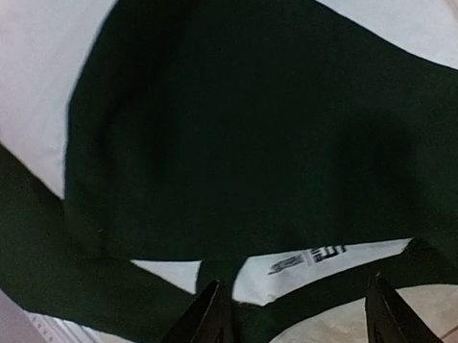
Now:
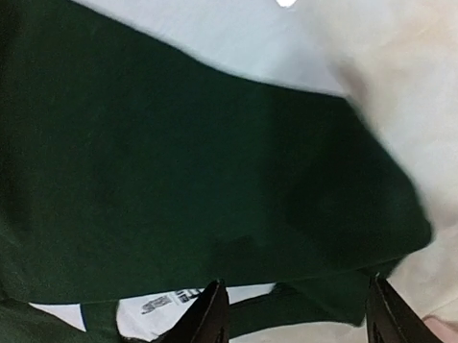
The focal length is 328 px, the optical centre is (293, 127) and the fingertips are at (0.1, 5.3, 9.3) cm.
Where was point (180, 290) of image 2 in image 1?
[317, 247]
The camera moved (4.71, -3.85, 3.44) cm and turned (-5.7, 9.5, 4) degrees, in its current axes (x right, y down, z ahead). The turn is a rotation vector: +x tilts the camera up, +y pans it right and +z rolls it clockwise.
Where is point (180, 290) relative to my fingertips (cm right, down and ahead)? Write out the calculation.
Match in image 1: (317, 247)
Lens distortion: too large to triangulate
Estimated depth ≈ 15.3 cm
Right of the camera ≈ -6.0 cm
Down from the camera ≈ 8.7 cm
Offset = (right, down, depth) - fingertips = (-6.0, 8.7, 15.3) - (0.1, 5.3, 9.3) = (-6.1, 3.4, 6.0) cm
Between the fingers? no
